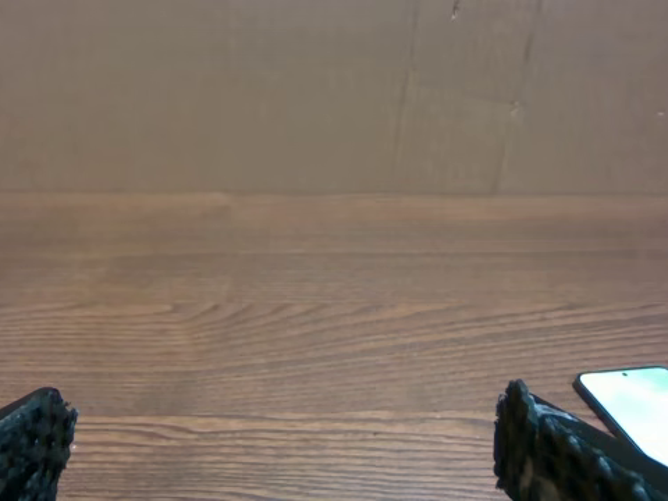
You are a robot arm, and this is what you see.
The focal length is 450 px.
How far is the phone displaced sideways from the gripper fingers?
The lateral offset of the phone from the gripper fingertips is 241 millimeters right.
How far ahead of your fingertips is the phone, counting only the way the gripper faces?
Counting only the direction the gripper points, the phone is ahead of the jaw tips by 157 millimeters.
